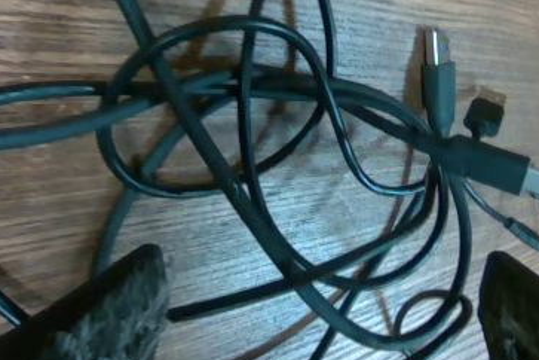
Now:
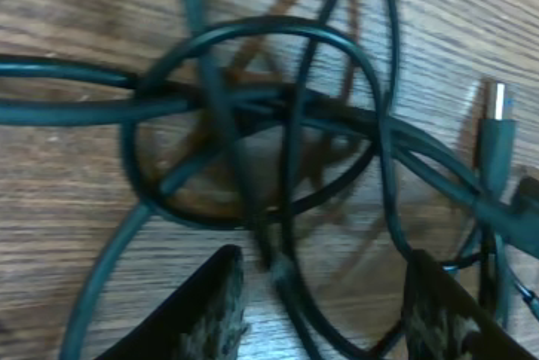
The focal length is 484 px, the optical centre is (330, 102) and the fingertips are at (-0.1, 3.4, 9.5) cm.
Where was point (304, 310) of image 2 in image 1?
[287, 254]
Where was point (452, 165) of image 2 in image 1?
[395, 113]
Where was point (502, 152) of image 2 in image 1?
[446, 92]
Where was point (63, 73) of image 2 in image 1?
[40, 94]
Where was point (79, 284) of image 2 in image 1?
[89, 261]
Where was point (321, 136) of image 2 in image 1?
[274, 103]
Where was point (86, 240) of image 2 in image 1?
[88, 224]
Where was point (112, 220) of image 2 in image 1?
[106, 204]
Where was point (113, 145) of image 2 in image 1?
[95, 142]
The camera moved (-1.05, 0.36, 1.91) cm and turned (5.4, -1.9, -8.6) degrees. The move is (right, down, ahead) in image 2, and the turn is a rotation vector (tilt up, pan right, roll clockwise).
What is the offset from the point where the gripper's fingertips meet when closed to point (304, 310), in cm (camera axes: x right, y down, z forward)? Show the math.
Match in image 1: (287, 254)
Lens distortion: small
Corrected for the turn = (287, 254) rotated by (-5.4, 1.9, 8.6) degrees = (275, 298)
Disparity in x = 275 - 304 = -29 px
Pixels from centre = 275 - 330 = -55 px
Depth = (focal length · move right - pixels from centre · move ahead) / disparity = (484 · (-1.05) - (-55) · 1.91) / (-29) = (-508.2 - (-105.05)) / (-29) = -403.15 / (-29) = 13.9 cm
Right of the camera = (x - centre x) · depth / focal length = (304 - 330) · 13.9 / 484 = -0.7 cm
Down from the camera = (y - centre y) · depth / focal length = (310 - 102) · 13.9 / 484 = 6.0 cm
From the fingertips = (right, down, depth) - fingertips = (-0.7, 6.0, 13.9) - (-0.1, 3.4, 9.5) = (-0.6, 2.6, 4.4) cm
Between the fingers? no
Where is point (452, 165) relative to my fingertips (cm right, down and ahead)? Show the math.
Match in image 1: (395, 113)
Lens distortion: small
Corrected for the turn = (395, 113) rotated by (-5.4, 1.9, 8.6) degrees = (406, 170)
Disparity in x = 406 - 452 = -46 px
Pixels from centre = 406 - 330 = 76 px
Depth = (focal length · move right - pixels from centre · move ahead) / disparity = (484 · (-1.05) - 76 · 1.91) / (-46) = (-508.2 - 145.16) / (-46) = -653.36 / (-46) = 14.2 cm
Right of the camera = (x - centre x) · depth / focal length = (452 - 330) · 14.2 / 484 = 3.6 cm
Down from the camera = (y - centre y) · depth / focal length = (165 - 102) · 14.2 / 484 = 1.8 cm
From the fingertips = (right, down, depth) - fingertips = (3.6, 1.8, 14.2) - (-0.1, 3.4, 9.5) = (3.7, -1.6, 4.7) cm
Between the fingers? no
